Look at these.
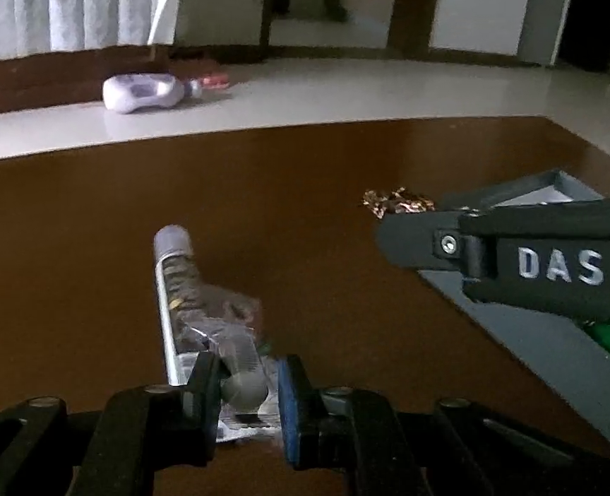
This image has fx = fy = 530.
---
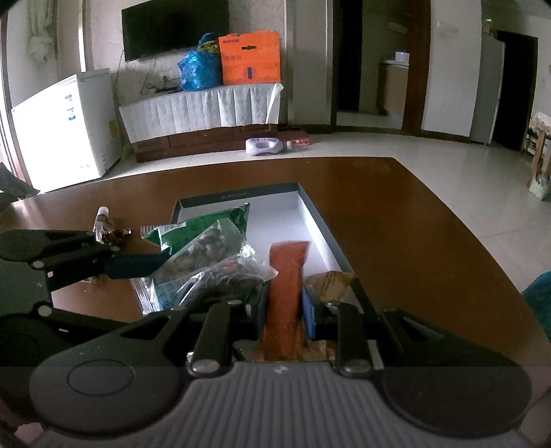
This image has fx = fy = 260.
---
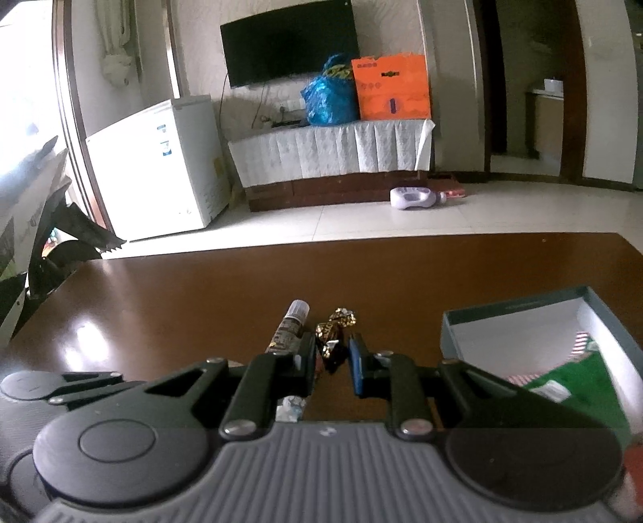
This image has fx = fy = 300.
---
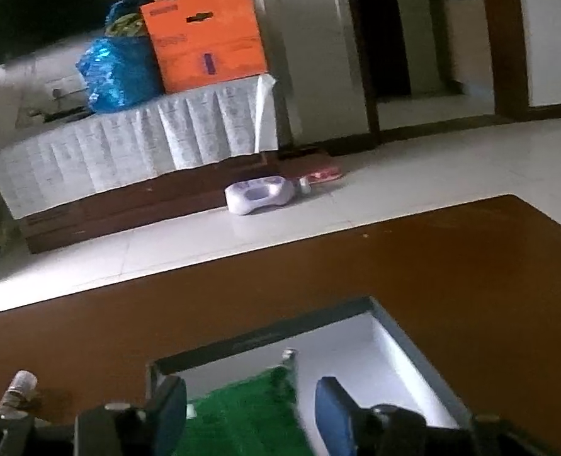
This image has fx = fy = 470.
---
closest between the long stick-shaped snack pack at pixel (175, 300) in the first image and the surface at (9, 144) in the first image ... The long stick-shaped snack pack at pixel (175, 300) in the first image
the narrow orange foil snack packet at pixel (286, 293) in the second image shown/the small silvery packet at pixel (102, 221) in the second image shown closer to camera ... The narrow orange foil snack packet
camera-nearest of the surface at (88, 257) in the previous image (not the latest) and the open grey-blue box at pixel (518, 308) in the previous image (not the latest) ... The open grey-blue box at pixel (518, 308) in the previous image (not the latest)
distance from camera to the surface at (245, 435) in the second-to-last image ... 54 mm
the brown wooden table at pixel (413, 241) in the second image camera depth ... 320 mm
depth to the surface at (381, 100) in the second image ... 3030 mm
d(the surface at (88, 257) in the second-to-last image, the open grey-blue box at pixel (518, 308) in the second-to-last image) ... 1435 mm
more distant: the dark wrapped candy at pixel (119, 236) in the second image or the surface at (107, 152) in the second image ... The surface at (107, 152) in the second image
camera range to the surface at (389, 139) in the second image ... 2158 mm
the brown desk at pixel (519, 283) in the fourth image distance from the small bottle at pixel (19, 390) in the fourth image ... 464 mm
